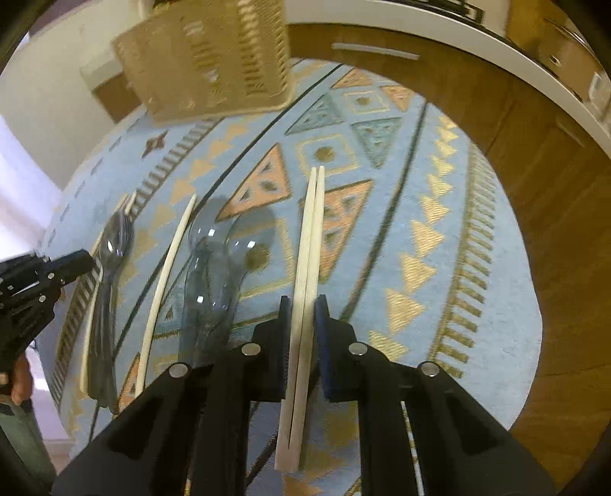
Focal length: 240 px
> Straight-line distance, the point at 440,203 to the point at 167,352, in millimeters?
Approximately 227 millimeters
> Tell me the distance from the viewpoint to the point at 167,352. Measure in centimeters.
Approximately 12.7 centimeters
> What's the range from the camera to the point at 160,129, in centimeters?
Approximately 22.7 centimeters
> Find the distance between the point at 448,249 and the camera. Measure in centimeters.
Approximately 14.4 centimeters
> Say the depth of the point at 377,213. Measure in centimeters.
Approximately 15.8 centimeters
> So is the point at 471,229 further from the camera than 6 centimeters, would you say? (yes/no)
Yes
